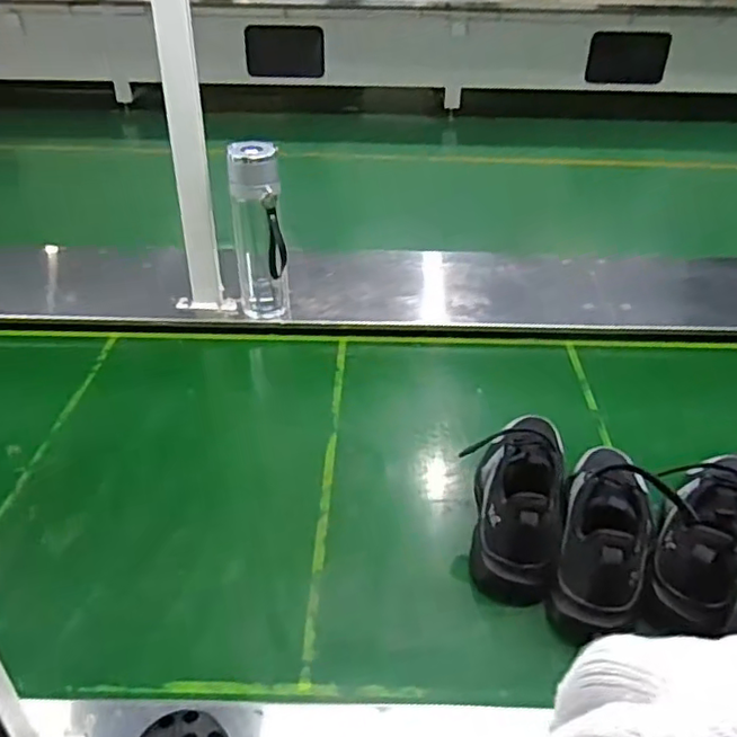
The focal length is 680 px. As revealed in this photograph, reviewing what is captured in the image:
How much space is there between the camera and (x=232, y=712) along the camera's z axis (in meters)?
0.519

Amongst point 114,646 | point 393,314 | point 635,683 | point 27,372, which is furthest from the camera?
point 393,314

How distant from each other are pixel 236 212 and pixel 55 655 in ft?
1.916

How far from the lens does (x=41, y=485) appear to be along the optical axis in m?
0.752

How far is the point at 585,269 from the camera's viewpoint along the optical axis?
1122 millimetres

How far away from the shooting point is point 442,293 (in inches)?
43.46

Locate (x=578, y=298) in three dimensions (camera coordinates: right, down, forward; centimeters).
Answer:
(33.1, -11.1, 106.5)

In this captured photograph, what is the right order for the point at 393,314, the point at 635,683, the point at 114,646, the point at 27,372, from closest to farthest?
the point at 635,683
the point at 114,646
the point at 27,372
the point at 393,314

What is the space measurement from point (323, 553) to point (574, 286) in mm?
638

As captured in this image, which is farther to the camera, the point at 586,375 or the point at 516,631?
the point at 586,375

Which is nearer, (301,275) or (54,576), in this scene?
(54,576)

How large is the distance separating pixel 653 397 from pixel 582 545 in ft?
1.425

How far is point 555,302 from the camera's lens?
1.060m

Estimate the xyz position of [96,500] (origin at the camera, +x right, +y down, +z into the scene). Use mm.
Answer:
(-296, 144, 735)

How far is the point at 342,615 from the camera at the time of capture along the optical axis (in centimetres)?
61.6

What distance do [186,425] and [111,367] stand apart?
0.186m

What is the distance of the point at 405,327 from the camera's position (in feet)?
3.399

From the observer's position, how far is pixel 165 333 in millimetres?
1035

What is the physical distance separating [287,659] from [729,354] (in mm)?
798

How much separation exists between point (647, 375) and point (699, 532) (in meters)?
0.425

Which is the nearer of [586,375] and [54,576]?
[54,576]

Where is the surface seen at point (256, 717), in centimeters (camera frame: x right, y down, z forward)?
(-8.7, 26.9, 52.2)

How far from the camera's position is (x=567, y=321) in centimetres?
103.1
